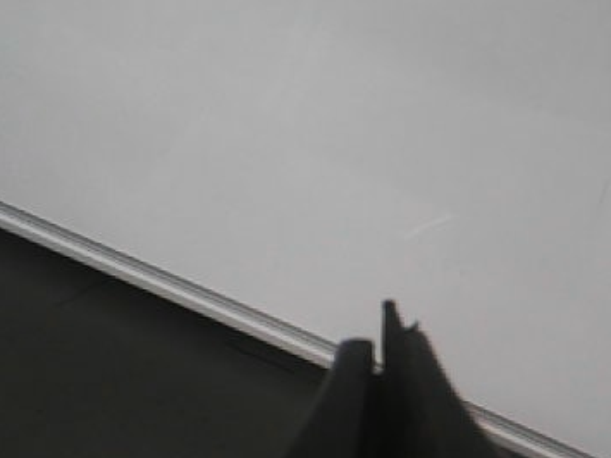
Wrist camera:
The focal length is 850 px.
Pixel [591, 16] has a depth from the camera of 0.355 meters.
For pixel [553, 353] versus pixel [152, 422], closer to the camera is pixel [553, 353].
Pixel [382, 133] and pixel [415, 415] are 0.335 meters apart.
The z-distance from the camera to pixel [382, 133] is 0.418 meters.
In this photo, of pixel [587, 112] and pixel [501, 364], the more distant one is pixel [501, 364].
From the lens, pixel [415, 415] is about 0.091 meters away.
